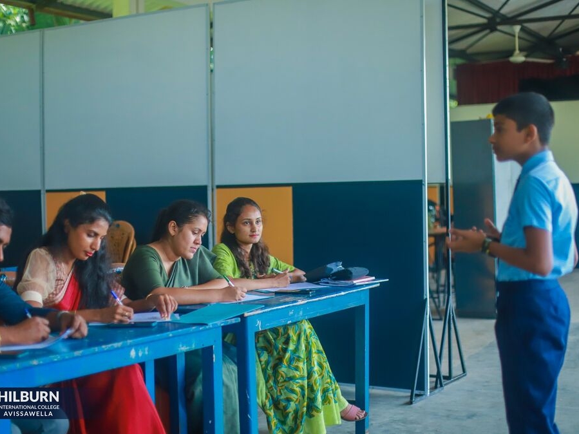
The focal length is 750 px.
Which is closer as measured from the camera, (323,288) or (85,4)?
(323,288)

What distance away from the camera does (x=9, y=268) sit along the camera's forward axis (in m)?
4.81

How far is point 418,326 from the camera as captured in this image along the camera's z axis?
426 cm

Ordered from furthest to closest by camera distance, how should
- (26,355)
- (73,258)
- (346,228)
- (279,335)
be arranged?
(346,228)
(279,335)
(73,258)
(26,355)

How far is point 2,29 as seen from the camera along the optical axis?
452 inches

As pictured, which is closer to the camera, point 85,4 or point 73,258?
point 73,258

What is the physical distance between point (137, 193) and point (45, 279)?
7.90 feet

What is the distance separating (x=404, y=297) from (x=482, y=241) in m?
2.00

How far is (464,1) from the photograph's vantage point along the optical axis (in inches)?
436

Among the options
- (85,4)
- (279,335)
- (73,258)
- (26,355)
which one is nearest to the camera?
(26,355)

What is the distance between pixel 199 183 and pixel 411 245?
57.4 inches

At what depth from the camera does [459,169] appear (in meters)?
7.00

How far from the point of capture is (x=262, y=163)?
464cm

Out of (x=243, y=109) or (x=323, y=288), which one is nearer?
(x=323, y=288)

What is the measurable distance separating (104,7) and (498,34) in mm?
7584

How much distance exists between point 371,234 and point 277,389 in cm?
138

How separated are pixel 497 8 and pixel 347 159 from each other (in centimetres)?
844

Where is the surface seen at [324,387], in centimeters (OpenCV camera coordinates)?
(16, 77, 338)

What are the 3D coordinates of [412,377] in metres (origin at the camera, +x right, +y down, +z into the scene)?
(0.70, 0.92, 4.27)

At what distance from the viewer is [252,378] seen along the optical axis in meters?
2.80

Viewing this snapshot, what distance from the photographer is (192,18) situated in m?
4.87

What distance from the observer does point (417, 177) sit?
4203 millimetres

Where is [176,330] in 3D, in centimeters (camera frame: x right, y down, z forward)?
(-35, 35, 233)
